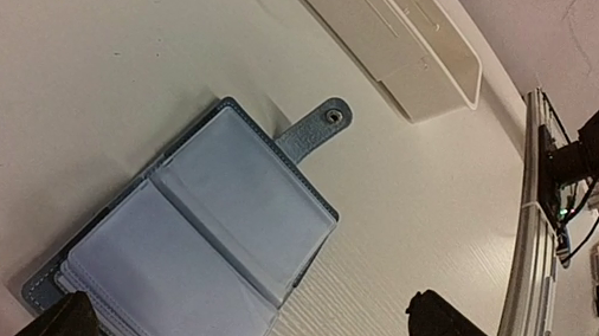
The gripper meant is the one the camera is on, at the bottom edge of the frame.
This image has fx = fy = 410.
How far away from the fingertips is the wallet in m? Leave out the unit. 0.094
